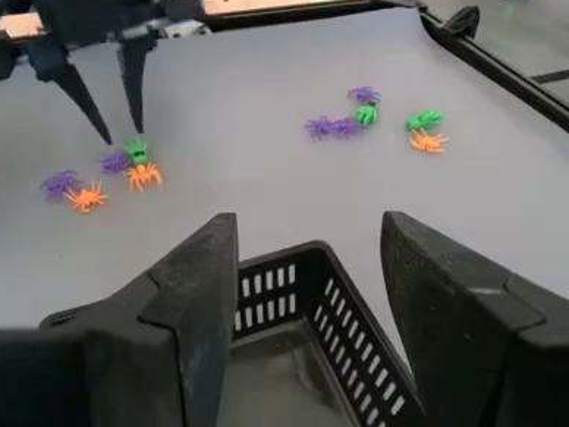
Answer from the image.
Would a robot be mistaken if it reported that the orange spider @ <85, 198> appears left of the spiky purple spider @ <362, 94> in the camera image? -> no
If this photo were printed as a transparency, would the orange spider @ <85, 198> appear on the right or left when viewed face-up? -> left
If this photo were rotated 180 degrees, which would then sit nearer the top edge, the spiky purple spider @ <362, 94> or the orange spider @ <85, 198>? -> the orange spider
